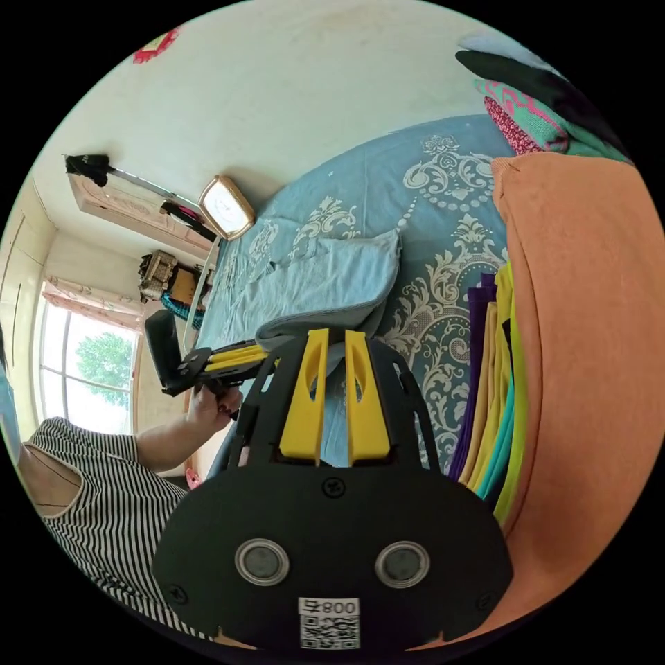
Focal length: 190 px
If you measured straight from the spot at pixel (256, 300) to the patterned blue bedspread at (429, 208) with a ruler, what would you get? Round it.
Roughly 64cm.

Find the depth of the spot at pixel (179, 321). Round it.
269cm.

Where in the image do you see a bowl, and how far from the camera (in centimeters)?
I can't spot any bowl.

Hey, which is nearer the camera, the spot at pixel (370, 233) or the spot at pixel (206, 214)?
That would be the spot at pixel (370, 233).

